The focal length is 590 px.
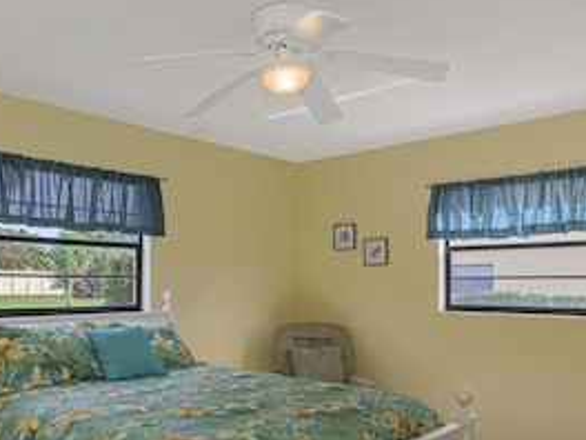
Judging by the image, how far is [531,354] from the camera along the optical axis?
418 centimetres

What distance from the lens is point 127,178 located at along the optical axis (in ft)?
13.0

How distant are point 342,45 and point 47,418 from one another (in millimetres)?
2114

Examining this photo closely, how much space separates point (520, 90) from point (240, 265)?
2353mm

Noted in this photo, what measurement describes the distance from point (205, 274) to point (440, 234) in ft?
5.83

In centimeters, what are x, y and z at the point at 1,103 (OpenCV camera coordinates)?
(-173, -68, 336)

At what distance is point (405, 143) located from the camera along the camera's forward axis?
4.86 meters

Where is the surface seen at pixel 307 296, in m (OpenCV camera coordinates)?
(0.10, 0.71, 5.36)

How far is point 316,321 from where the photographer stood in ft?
17.3

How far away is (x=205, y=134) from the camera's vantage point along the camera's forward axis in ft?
14.6

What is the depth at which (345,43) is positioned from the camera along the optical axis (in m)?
2.82

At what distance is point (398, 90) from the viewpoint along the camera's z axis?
3.56 m

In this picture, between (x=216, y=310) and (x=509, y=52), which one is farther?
(x=216, y=310)

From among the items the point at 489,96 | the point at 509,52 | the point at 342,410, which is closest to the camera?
the point at 342,410

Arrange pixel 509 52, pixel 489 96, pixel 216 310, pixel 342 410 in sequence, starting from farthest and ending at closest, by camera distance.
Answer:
pixel 216 310 → pixel 489 96 → pixel 509 52 → pixel 342 410

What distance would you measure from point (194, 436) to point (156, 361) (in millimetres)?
1365

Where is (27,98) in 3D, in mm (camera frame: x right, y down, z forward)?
(-1615, -726, 3473)

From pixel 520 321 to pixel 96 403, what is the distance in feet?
9.79

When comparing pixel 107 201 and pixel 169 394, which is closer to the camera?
pixel 169 394

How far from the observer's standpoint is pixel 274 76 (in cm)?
231

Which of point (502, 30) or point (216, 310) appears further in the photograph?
point (216, 310)

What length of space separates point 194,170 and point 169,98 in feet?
3.40

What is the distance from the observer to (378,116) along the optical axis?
4.10 metres
